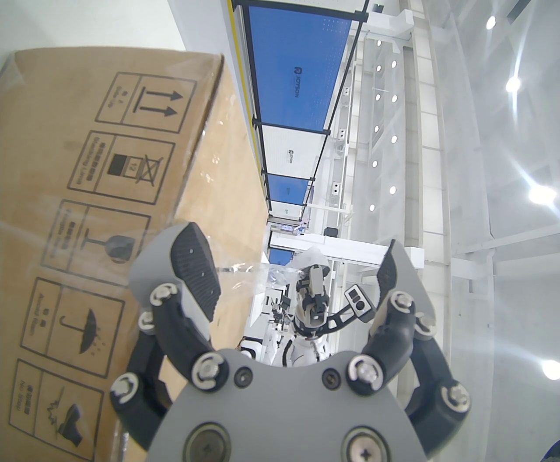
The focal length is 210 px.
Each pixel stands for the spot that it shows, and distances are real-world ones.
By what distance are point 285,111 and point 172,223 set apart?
3.125 meters

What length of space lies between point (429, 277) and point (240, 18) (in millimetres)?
7376

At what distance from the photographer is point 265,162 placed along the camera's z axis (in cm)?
404.6

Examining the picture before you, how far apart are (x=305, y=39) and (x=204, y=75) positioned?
249.1cm

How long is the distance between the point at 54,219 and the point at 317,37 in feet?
8.376

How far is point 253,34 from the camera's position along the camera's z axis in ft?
6.315

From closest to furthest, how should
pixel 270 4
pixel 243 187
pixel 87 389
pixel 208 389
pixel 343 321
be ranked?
pixel 208 389 < pixel 87 389 < pixel 243 187 < pixel 343 321 < pixel 270 4

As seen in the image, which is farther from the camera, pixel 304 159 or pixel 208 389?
pixel 304 159

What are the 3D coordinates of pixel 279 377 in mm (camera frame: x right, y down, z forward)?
(-2, 44, 61)

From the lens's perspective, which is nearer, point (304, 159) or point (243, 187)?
point (243, 187)

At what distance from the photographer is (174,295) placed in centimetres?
7.2

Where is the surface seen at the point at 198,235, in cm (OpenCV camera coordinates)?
(-3.9, 0.2, 9.2)

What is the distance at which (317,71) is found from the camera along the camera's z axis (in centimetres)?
217.3

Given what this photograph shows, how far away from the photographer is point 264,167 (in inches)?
165.42

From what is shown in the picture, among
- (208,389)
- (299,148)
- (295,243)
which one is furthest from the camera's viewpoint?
(295,243)

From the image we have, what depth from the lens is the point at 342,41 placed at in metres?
1.861

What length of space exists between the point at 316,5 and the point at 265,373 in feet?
8.151

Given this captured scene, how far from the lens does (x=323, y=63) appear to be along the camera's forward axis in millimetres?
2082

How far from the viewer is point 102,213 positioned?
0.304 feet

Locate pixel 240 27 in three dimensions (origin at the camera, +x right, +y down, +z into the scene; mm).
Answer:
(-435, -1954, 1899)

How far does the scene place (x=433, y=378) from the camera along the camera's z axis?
0.063 metres

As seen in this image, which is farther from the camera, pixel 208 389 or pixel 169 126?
pixel 169 126
